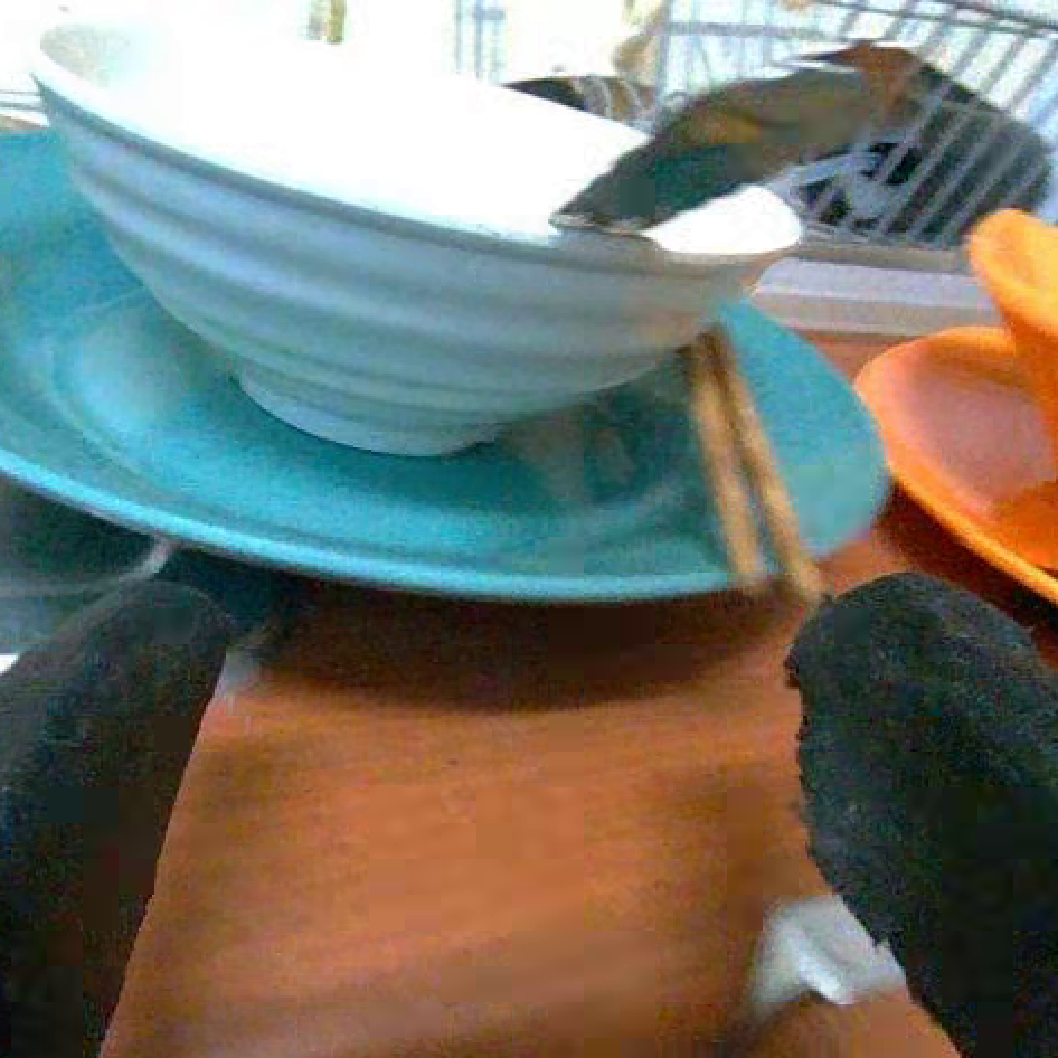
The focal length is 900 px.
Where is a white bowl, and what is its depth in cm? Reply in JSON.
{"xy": [334, 213], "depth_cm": 12.2}
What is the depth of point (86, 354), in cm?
19.2
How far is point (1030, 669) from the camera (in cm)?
7.3
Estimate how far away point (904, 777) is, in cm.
7.8
